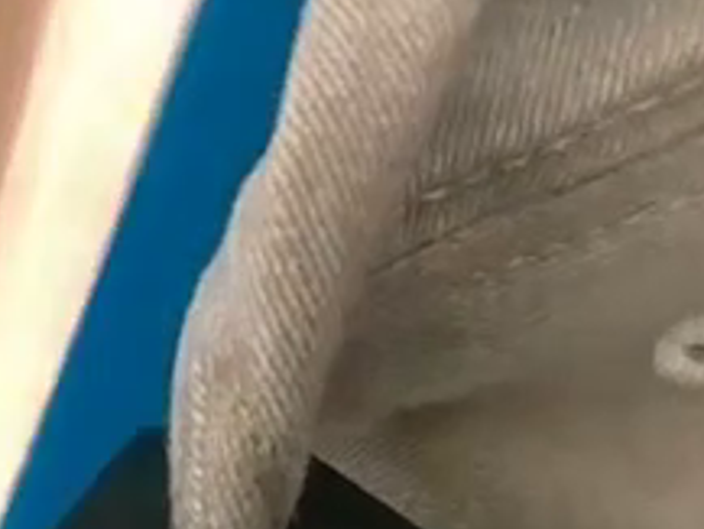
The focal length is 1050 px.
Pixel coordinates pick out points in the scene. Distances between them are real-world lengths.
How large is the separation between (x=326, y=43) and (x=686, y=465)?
0.063 m

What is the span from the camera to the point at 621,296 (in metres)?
0.120

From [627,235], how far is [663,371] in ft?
0.057

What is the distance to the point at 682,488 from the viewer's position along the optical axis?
125 millimetres

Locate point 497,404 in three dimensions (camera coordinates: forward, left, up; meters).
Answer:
(0.123, -0.016, -0.016)

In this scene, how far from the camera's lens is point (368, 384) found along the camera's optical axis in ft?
0.391

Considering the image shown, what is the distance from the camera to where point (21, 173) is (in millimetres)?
204

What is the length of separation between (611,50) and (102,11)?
116 mm

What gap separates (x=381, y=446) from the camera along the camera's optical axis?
122 mm

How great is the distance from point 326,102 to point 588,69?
3.0 cm

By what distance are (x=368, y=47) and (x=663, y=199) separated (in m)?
0.037

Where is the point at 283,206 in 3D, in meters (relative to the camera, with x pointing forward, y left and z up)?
(0.090, 0.006, 0.005)

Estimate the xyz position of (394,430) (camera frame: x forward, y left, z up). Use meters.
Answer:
(0.123, -0.004, -0.019)

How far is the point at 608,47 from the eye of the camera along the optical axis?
0.365ft

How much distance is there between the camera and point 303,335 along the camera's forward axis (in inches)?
3.38

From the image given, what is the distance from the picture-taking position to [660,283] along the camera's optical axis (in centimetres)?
12.1

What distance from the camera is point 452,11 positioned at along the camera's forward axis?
0.334 ft

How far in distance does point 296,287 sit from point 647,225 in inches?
1.81
